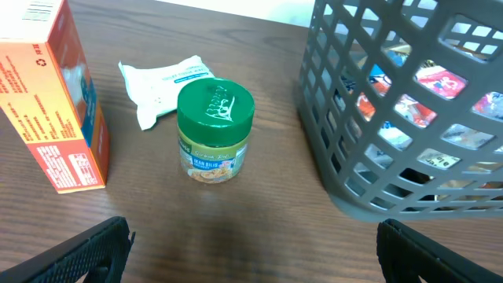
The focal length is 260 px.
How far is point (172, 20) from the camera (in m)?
0.485
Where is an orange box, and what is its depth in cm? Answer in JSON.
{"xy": [49, 104], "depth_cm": 16.1}
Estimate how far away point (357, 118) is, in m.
0.194
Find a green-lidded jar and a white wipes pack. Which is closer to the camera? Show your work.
Green-lidded jar: at (215, 101), depth ≈ 21.5 cm
White wipes pack: at (154, 85), depth ≈ 28.8 cm
Depths: 21.5 < 28.8
Closer: green-lidded jar
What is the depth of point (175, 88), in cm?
29.5
